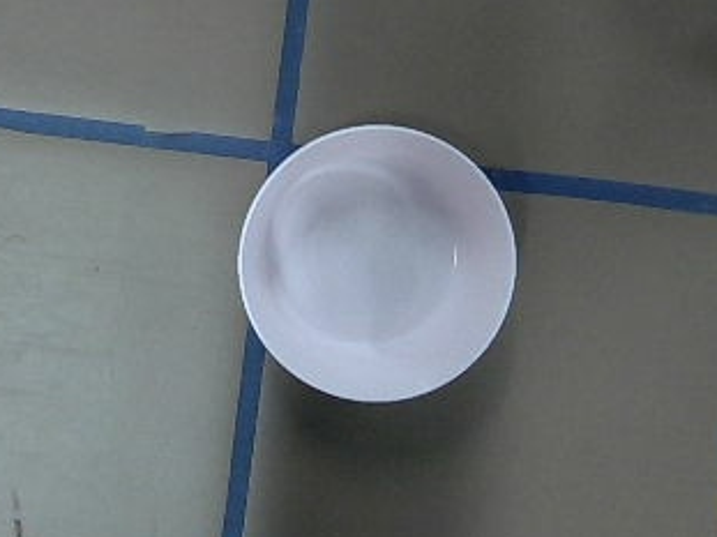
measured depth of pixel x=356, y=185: 50.0 cm
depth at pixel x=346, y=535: 52.8 cm
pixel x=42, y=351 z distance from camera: 50.2 cm
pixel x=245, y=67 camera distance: 49.7 cm
